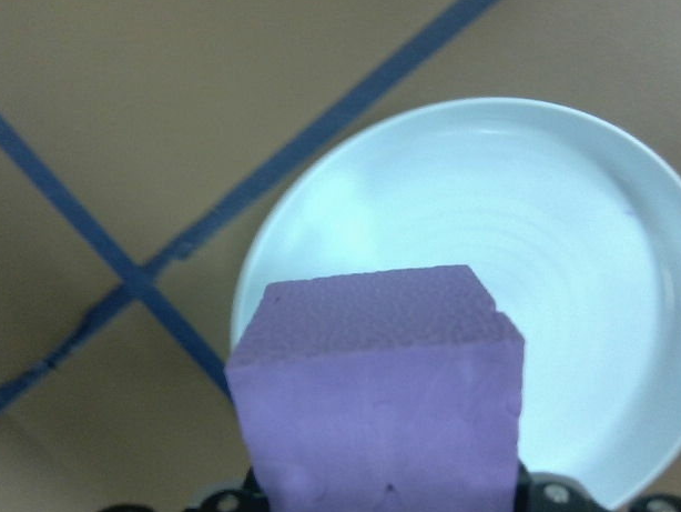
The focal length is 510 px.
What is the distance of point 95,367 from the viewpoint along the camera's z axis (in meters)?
0.235

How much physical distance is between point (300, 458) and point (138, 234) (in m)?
0.142

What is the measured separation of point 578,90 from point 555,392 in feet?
0.407

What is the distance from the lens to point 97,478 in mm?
247

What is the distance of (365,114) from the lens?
0.663ft

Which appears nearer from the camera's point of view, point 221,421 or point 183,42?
point 183,42

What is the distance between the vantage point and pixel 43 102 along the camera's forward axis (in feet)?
0.689

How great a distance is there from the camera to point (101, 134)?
21.1cm

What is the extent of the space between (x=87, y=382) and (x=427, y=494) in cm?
18.3

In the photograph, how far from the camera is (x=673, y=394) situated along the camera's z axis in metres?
0.211

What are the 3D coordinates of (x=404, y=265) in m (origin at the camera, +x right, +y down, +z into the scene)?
(0.026, 0.004, 0.212)

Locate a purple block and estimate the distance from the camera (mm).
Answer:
(378,393), 106 mm

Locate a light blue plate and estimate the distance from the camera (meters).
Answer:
(561, 281), 0.208 meters

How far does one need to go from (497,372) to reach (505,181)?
0.115m

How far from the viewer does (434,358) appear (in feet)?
0.337

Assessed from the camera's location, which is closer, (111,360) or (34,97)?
(34,97)

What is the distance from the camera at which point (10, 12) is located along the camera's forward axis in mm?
203

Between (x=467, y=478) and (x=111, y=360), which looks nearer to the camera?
(x=467, y=478)

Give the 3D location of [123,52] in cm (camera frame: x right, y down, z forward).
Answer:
(-8.6, -8.0, 20.3)
